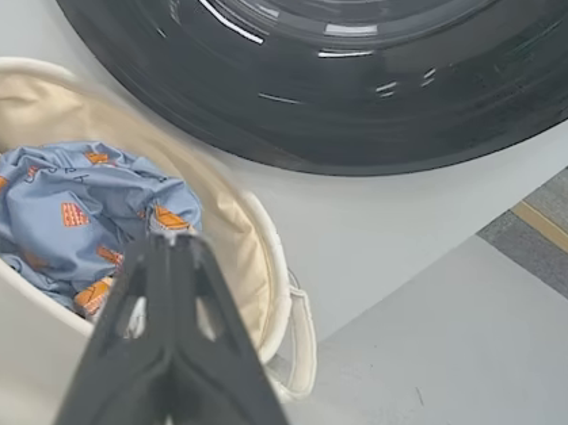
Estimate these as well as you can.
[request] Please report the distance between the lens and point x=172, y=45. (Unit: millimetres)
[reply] It's 517 mm away.
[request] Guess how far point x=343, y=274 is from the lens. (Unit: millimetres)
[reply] 688 mm, roughly.
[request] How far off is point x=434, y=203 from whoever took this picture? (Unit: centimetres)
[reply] Looks like 61.9 cm.
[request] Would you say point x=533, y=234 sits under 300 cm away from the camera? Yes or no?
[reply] yes
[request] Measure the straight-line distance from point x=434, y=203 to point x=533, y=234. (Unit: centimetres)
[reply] Close to 86.4 cm.
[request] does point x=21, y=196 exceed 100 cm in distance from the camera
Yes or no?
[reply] no
